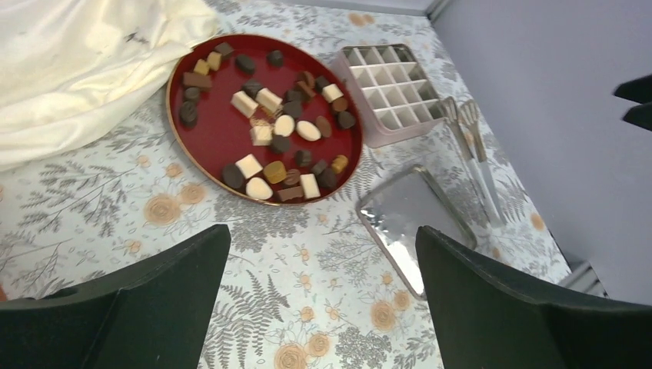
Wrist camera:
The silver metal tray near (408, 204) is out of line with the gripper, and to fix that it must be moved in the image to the left.
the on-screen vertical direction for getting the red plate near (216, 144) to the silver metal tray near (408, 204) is down
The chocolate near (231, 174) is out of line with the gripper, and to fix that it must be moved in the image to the right.
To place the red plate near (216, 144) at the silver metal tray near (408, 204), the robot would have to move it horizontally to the right in the image.
